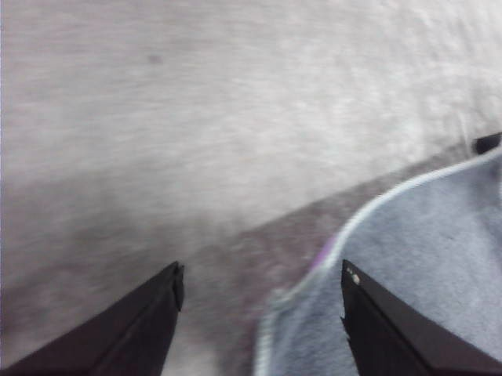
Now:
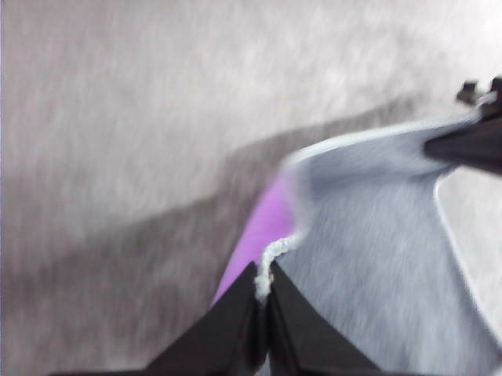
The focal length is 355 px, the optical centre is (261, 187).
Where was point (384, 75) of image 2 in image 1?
[461, 124]
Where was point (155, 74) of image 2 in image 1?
[260, 125]
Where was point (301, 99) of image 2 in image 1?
[381, 148]
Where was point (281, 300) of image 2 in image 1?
on the gripper
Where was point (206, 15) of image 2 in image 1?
[303, 73]
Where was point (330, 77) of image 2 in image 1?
[409, 126]
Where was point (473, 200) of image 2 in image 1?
out of view
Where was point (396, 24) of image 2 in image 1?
[474, 74]
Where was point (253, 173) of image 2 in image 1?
[336, 216]
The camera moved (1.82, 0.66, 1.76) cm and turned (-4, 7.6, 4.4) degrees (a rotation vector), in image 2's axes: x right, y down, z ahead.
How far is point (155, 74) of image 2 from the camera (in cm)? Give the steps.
Match in image 1: (260, 125)
Lens distortion: small
Corrected for the turn = (260, 125) rotated by (4, -7.6, -4.4) degrees = (206, 100)
Disparity in x = 206 - 155 = 51 px
Pixels from centre = 206 - 261 = -55 px
Depth = (focal length * move right - pixels from centre * move ahead) / disparity = (355 * 1.82 - (-55) * 1.76) / 51 = (646.1 - (-96.8)) / 51 = 742.9 / 51 = 14.6 cm
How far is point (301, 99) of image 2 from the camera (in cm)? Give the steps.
Match in image 1: (381, 148)
Lens distortion: small
Corrected for the turn = (381, 148) rotated by (4, -7.6, -4.4) degrees = (327, 117)
Disparity in x = 327 - 301 = 26 px
Pixels from centre = 327 - 261 = 66 px
Depth = (focal length * move right - pixels from centre * move ahead) / disparity = (355 * 1.82 - 66 * 1.76) / 26 = (646.1 - 116.16) / 26 = 529.94 / 26 = 20.4 cm
